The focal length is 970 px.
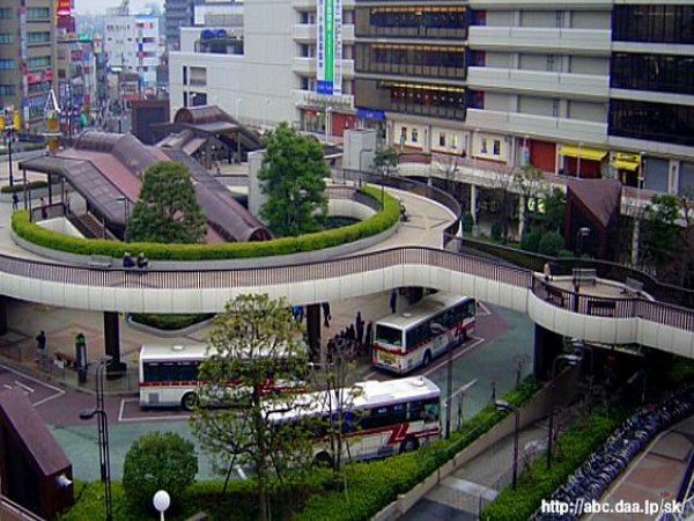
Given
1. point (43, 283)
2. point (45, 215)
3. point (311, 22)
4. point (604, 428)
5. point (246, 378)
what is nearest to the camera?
point (246, 378)

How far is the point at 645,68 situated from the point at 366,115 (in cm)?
2597

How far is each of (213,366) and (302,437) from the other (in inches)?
101

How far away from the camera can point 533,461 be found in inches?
1027

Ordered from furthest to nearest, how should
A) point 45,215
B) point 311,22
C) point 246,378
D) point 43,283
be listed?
point 311,22, point 45,215, point 43,283, point 246,378

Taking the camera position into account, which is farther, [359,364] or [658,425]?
[359,364]

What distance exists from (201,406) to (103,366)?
8.82 m

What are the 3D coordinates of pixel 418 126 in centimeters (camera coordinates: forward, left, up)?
(6975, -514, 966)

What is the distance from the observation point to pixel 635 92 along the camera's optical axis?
52188 mm

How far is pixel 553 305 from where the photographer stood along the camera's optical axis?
30.1 meters

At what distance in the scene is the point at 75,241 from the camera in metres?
36.4

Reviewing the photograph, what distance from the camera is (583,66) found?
56.3 m

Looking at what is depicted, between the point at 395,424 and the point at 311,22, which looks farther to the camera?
the point at 311,22

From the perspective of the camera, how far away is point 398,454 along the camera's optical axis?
28.0 m

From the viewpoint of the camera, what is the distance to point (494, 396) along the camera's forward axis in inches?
1238

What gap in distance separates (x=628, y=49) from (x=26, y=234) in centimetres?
3283

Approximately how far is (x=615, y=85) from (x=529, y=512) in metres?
35.6

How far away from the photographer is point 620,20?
5259 centimetres

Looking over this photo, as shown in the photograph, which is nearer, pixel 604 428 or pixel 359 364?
pixel 604 428

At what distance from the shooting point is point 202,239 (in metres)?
38.8

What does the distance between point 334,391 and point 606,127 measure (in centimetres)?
3474

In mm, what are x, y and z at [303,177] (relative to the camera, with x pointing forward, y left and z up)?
(42781, 1923, 3666)

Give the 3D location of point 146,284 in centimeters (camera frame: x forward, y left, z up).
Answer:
(3197, 665, -79)
